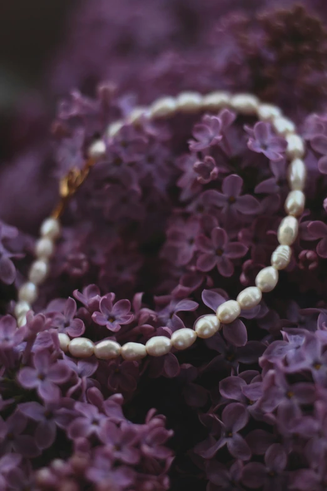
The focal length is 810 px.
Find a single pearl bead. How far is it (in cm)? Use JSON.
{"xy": [297, 174], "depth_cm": 18.2}
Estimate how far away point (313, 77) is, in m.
0.211
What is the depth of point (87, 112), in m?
0.202
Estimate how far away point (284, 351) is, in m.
0.162
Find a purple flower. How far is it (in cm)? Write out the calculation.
Location: (227, 433)
Edge pixels: (211, 458), (243, 406)
Apparent size = sqrt((243 - 211)^2 + (458 - 406)^2) = 61 px
Real size ≈ 1.2 cm
Depth = focal length * real size / apparent size = 810 * 1.2 / 61 = 15.9 cm
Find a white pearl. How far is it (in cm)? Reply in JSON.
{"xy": [287, 231], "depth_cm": 17.7}
